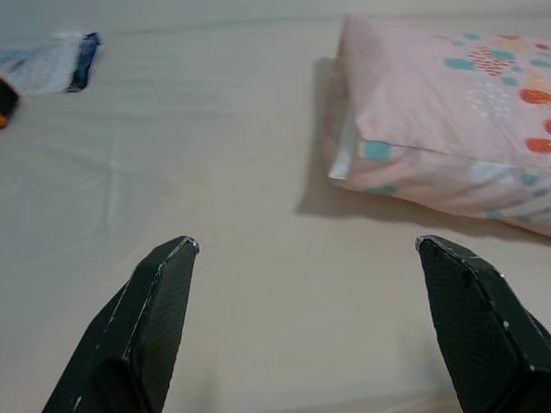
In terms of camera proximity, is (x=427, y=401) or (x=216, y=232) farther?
(x=216, y=232)

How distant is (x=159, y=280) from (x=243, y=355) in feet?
1.11

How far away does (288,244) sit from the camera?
18.58 inches

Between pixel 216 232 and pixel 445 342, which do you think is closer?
pixel 445 342

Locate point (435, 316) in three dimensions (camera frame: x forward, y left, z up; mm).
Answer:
(99, -42, -29)

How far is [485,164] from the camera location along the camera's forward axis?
391 millimetres

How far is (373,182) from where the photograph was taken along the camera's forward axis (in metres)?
0.40

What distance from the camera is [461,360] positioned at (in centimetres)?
8.3

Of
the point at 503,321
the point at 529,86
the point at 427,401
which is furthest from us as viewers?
the point at 529,86

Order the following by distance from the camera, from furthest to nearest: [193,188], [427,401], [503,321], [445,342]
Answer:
[193,188] > [427,401] > [445,342] > [503,321]

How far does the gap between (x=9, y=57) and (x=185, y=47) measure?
38.8 centimetres

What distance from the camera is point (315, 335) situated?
0.40 metres

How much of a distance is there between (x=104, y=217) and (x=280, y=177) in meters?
0.26

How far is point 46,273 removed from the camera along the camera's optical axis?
19.40 inches

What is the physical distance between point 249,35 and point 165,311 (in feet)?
2.89

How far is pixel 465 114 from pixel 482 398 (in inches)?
15.72

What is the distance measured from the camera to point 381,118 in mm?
401

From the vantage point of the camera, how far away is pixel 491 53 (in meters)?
0.49

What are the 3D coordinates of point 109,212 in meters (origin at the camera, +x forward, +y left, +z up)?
(0.550, 0.240, -0.010)

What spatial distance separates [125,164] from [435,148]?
0.47 metres

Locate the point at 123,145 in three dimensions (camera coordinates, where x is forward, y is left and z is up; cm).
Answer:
(64.7, 25.9, 10.4)

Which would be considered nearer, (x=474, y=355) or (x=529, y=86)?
(x=474, y=355)

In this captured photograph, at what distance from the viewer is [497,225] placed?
18.81 inches
